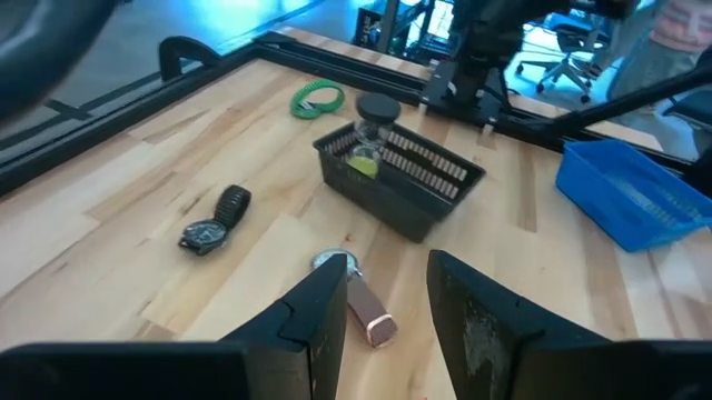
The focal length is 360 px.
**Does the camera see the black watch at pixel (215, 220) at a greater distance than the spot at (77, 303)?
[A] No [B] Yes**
B

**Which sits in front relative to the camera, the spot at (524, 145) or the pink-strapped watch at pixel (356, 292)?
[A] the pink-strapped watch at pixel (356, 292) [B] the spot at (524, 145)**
A

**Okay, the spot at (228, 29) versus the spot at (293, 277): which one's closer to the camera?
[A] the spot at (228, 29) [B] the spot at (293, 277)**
B

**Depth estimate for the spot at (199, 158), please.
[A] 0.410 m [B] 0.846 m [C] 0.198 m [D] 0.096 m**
A

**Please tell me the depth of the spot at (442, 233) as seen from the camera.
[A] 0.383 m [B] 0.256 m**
A

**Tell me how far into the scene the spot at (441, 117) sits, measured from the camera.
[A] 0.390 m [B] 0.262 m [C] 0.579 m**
C

